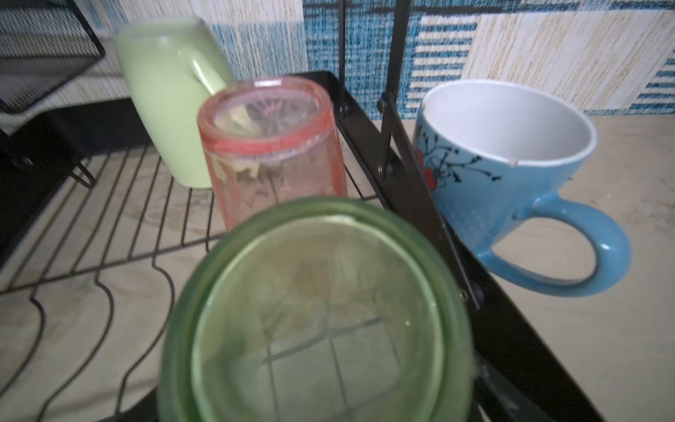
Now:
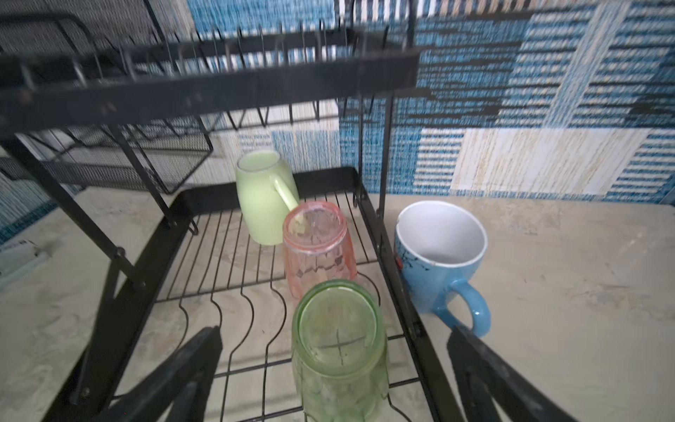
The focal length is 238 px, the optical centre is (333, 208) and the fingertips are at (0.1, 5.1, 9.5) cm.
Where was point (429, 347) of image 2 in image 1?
[515, 322]
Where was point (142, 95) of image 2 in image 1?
out of view
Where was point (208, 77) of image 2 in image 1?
out of view
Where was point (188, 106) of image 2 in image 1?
out of view
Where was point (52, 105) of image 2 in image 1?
out of view
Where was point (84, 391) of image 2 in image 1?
out of view
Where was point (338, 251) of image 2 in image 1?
[319, 157]
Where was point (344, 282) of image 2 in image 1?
[331, 202]
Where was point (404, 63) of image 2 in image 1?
out of view
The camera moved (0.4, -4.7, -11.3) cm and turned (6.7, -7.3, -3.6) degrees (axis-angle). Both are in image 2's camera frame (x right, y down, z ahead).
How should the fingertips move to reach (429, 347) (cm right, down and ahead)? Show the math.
In image 1: (515, 322)
Lens distortion: small
With the camera's turn undone = (515, 322) rotated by (-6.7, 7.3, 3.6) degrees = (575, 390)
Shift in x = 575 - 429 = 146 px
Pixels from centre = 575 - 333 = 242 px
Depth = (focal length * move right - pixels from centre * move ahead) / shift = (238 * 0.4 - 242 * (-11.3)) / 146 = (95.2 - (-2734.6)) / 146 = 2829.8 / 146 = 19.4 cm
Right of the camera ~ 7.9 cm
Down from the camera ~ 10.6 cm
Offset = (right, down, depth) - fingertips = (7.9, 10.6, 19.4) - (0.1, 5.1, 9.5) = (7.8, 5.5, 9.9) cm
Between the fingers? no
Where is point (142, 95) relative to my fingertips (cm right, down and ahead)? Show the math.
In image 1: out of view, so can't triangulate
Depth by eye ~ 11.4 cm
Right of the camera ~ -9.2 cm
Down from the camera ~ -5.1 cm
Offset = (right, down, depth) - fingertips = (-9.2, -5.1, 11.4) - (0.1, 5.1, 9.5) = (-9.3, -10.2, 1.9) cm
Between the fingers? no
